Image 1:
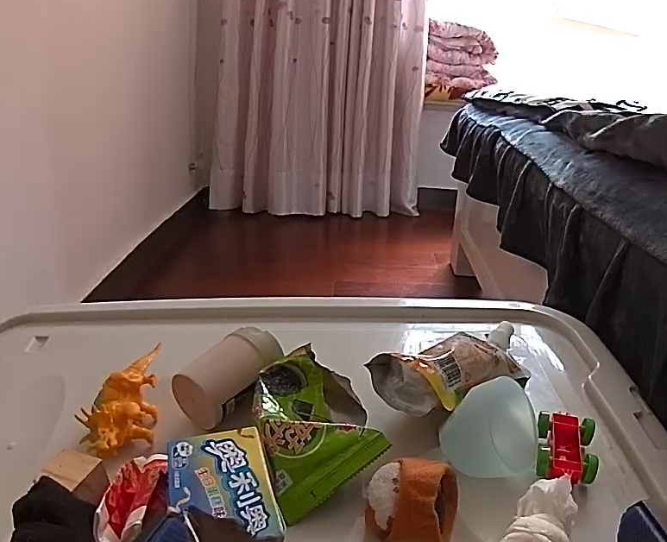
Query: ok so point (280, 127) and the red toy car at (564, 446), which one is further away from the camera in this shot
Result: Point (280, 127).
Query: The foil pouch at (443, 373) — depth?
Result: About 1.1 ft.
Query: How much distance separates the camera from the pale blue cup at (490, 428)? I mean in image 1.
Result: About 1.0 ft.
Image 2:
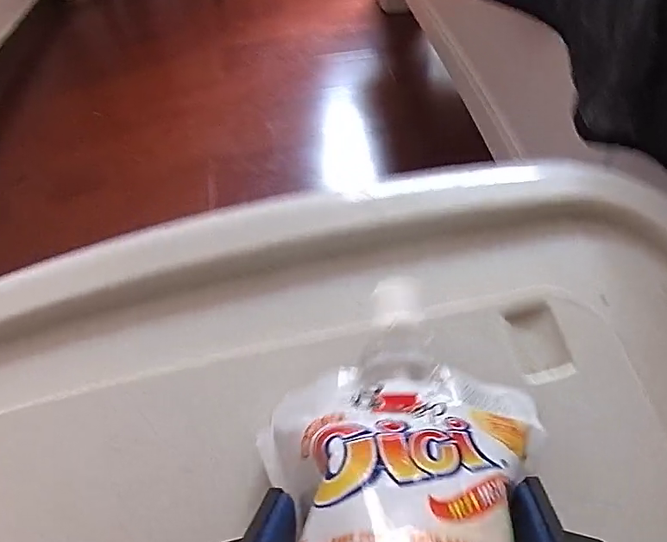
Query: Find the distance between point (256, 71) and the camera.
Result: About 3.2 ft.
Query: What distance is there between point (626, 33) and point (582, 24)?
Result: About 0.2 ft.
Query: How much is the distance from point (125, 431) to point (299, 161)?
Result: About 2.2 ft.
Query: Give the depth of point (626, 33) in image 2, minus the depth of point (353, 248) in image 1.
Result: -5.0 ft.
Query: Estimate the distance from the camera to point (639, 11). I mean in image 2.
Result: About 0.7 ft.
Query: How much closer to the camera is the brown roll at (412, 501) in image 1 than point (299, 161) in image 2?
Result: 1.8 ft.
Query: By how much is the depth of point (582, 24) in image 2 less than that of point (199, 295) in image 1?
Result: 3.7 ft.
